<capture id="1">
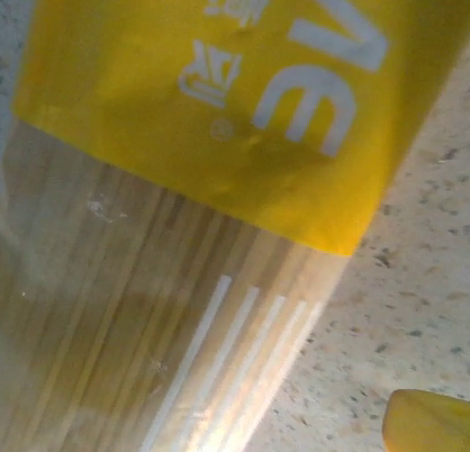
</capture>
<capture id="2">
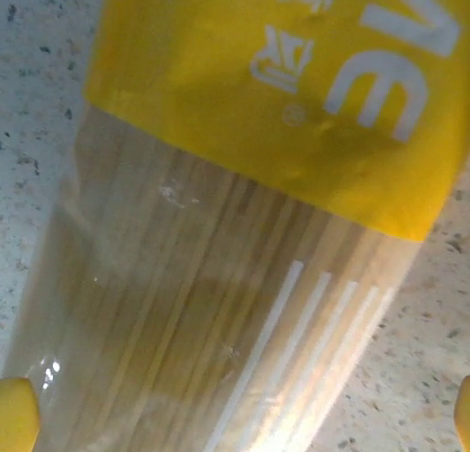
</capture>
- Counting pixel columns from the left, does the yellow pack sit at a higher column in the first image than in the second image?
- no
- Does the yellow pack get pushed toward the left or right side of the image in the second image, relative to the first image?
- right
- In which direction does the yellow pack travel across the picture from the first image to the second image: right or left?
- right
